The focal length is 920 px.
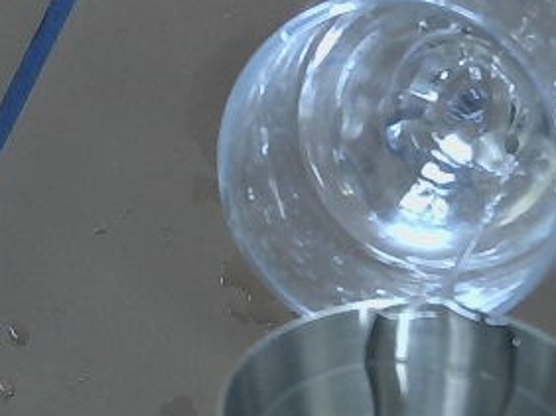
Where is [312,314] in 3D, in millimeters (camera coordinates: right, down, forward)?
(8, 25, 216)

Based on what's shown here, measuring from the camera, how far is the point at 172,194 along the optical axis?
0.40m

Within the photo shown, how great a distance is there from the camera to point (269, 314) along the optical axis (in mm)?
394

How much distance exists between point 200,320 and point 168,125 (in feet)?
0.28

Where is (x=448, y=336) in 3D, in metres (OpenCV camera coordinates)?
(0.041, 0.031, 0.218)

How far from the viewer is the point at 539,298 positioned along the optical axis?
352mm

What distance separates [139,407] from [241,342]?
64 millimetres

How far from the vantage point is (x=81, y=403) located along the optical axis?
1.436ft

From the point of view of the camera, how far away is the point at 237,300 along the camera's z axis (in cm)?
39.7

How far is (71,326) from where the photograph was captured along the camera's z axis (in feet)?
1.41

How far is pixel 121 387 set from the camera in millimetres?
428

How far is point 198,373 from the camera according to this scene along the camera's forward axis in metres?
0.41

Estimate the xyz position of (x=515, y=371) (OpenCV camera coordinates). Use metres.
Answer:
(0.056, 0.038, 0.213)

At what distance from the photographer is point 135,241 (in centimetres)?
40.8

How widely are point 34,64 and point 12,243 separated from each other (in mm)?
84
